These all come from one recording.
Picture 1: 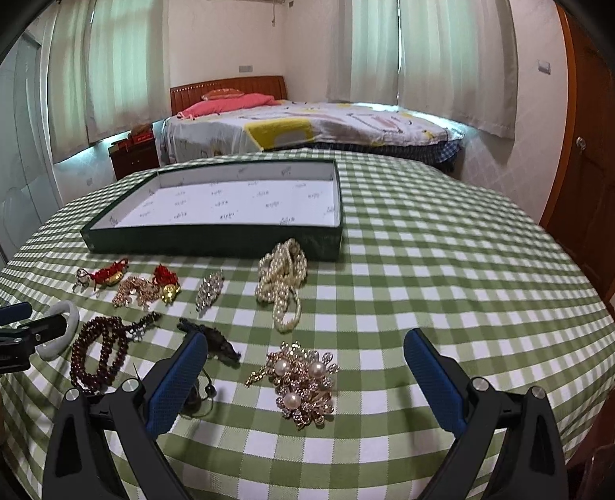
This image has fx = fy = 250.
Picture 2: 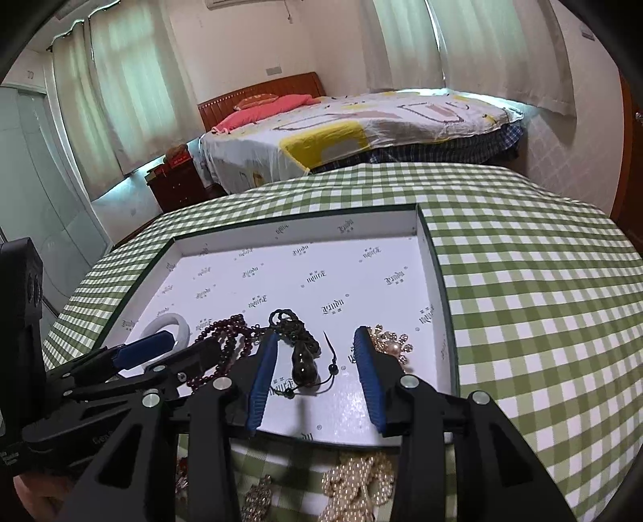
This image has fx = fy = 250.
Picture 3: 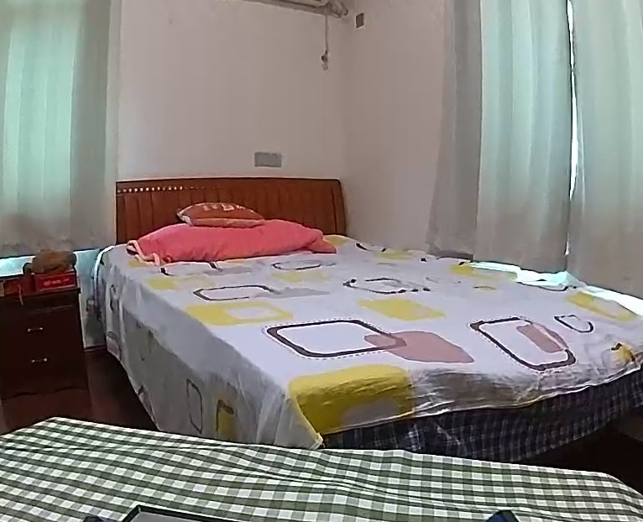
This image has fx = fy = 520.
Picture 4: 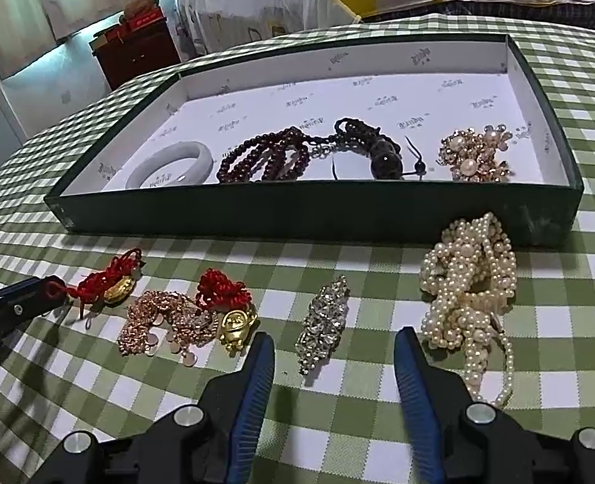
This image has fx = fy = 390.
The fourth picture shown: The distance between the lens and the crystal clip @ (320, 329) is 14.3 cm.
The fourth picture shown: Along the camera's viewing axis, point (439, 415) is 7.5 cm out.
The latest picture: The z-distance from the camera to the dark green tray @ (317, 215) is 17.1 cm.
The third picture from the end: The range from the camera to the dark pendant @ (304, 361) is 15.3 cm.
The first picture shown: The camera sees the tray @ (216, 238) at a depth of 20.6 cm.
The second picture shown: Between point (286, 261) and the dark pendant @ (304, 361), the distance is 12.9 cm.
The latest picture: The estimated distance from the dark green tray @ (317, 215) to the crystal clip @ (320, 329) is 5.3 cm.
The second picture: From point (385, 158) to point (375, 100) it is 85.8 cm.
